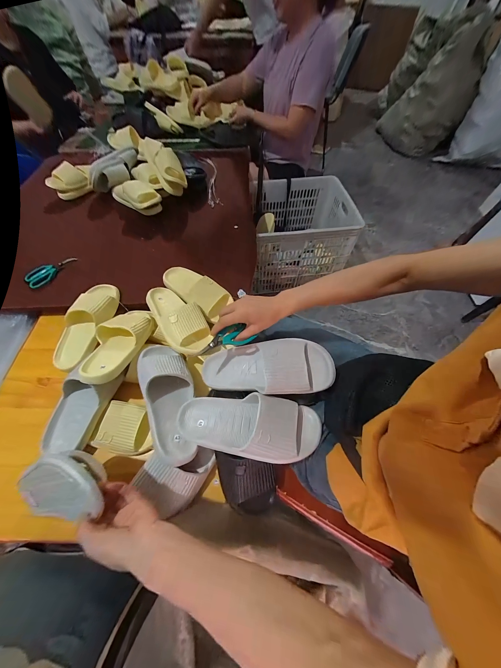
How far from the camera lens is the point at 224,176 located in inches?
44.50

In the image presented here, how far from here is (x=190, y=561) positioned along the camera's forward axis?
0.246m

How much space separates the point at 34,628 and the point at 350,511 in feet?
1.331

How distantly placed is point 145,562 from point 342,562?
501mm

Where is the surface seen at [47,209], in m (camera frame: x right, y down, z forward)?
(-0.856, -0.525, 0.920)

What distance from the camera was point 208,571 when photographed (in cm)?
24.0

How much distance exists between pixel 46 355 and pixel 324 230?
3.699 feet

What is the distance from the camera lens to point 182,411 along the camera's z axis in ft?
1.420

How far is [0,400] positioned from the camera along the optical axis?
0.545m

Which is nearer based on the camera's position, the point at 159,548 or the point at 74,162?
the point at 159,548

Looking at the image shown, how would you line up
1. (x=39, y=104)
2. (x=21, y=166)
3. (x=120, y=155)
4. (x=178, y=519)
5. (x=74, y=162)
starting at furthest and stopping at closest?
(x=21, y=166) → (x=39, y=104) → (x=74, y=162) → (x=120, y=155) → (x=178, y=519)

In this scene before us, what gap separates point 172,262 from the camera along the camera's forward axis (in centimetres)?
107.2

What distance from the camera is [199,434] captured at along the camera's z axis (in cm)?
41.5

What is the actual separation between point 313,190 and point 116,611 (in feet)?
5.483

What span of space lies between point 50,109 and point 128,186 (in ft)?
3.780

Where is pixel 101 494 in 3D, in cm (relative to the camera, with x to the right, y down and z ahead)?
(-20.7, 22.3, 30.2)

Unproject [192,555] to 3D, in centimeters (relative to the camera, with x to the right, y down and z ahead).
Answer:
(-6.6, 25.4, 25.0)

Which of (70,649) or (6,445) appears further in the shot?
(6,445)

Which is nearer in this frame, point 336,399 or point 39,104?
point 336,399

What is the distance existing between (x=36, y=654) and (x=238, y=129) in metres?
1.766

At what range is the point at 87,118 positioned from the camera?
148.3 cm

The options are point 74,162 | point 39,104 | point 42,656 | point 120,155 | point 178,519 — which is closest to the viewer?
point 42,656

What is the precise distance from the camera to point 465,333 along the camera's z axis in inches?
47.05
